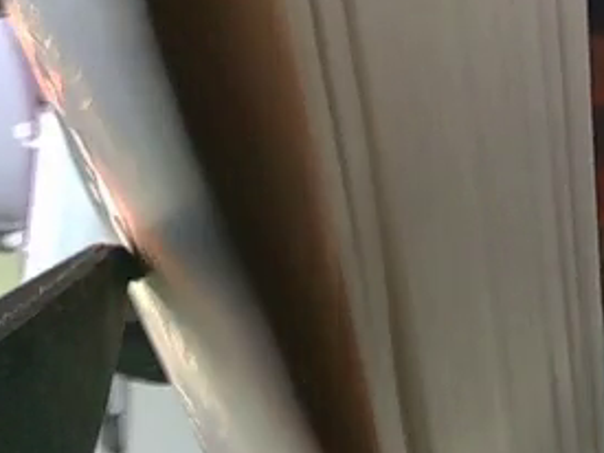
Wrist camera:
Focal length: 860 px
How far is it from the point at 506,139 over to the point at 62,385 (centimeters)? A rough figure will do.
Approximately 7 cm
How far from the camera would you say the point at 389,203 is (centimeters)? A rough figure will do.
Approximately 8 cm
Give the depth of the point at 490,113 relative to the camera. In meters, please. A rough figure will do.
Approximately 0.08 m
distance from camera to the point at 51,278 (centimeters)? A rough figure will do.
Approximately 13 cm
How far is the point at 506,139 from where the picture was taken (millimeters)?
Approximately 80 mm
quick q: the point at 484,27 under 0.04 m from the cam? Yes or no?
No
